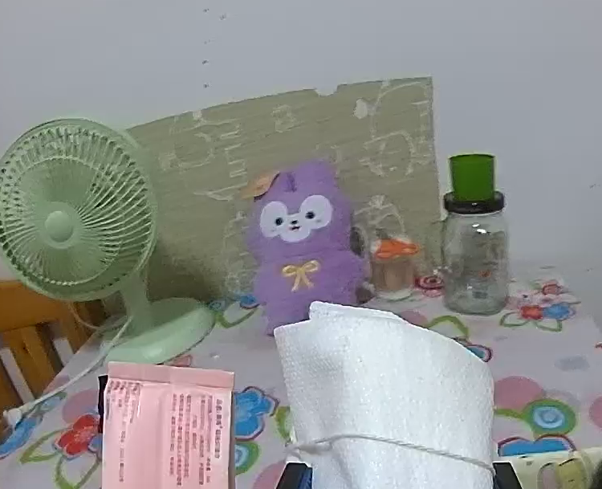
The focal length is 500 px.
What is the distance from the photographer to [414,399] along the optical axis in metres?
0.10

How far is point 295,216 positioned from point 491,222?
235 mm

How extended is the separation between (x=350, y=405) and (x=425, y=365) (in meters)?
0.02

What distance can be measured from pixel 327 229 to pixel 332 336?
497 millimetres

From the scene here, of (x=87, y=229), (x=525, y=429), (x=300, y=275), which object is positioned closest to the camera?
(x=525, y=429)

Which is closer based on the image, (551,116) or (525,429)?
(525,429)

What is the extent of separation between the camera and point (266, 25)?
0.63 m

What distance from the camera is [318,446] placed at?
0.342 feet

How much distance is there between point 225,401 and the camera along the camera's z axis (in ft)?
0.43

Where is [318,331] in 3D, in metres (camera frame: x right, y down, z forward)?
(0.004, 0.020, 0.114)

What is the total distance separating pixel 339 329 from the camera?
0.362 feet

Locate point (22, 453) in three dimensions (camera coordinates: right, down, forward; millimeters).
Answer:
(-331, 211, 467)

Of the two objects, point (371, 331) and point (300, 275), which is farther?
point (300, 275)

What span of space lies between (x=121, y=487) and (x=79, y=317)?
2.323ft

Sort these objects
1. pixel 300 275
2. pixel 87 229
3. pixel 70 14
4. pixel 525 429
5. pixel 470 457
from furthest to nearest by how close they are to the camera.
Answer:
pixel 70 14
pixel 300 275
pixel 87 229
pixel 525 429
pixel 470 457

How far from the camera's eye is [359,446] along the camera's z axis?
9.4 cm

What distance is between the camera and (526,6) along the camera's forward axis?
563 millimetres

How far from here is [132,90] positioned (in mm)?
677

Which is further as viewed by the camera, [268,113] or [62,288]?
[268,113]

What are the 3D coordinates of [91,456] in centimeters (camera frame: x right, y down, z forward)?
(-22.6, 20.1, 44.5)

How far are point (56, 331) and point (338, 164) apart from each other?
57.1cm

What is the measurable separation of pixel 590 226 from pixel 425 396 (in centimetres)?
67.5

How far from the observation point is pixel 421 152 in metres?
0.65
